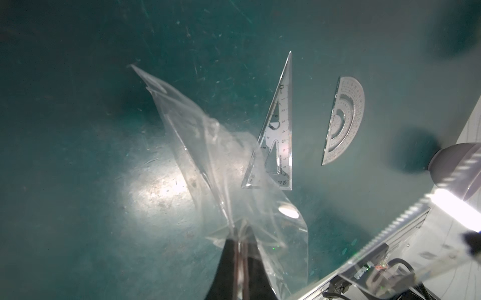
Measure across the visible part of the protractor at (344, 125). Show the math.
Real size: about 8.7 cm
Endpoints: (338, 156), (354, 78)
Apparent size = sqrt((354 - 338)^2 + (156 - 78)^2) = 80 px
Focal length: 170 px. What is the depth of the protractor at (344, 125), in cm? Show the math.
Distance from the camera = focal length * real size / apparent size = 170 * 8.7 / 80 = 18.5 cm
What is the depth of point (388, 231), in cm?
42.4
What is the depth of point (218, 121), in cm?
13.0
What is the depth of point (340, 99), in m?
0.177
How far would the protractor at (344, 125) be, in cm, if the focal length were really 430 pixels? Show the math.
Distance from the camera = focal length * real size / apparent size = 430 * 8.7 / 80 = 46.8 cm
